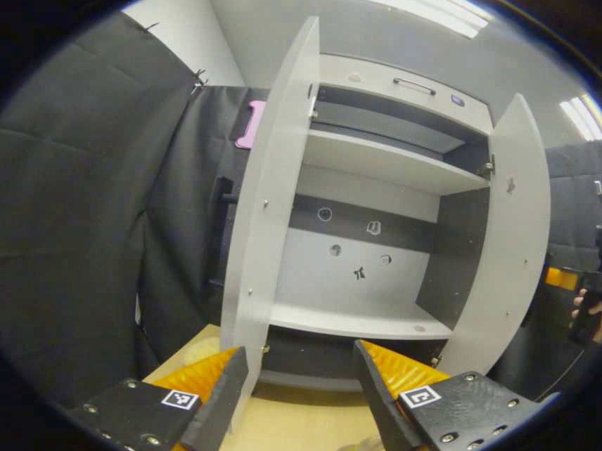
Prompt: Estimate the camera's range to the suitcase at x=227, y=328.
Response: Suitcase not visible

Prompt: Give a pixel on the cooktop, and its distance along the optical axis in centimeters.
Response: Cooktop not found

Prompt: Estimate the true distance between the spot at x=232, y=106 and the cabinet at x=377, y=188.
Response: 91.5 cm

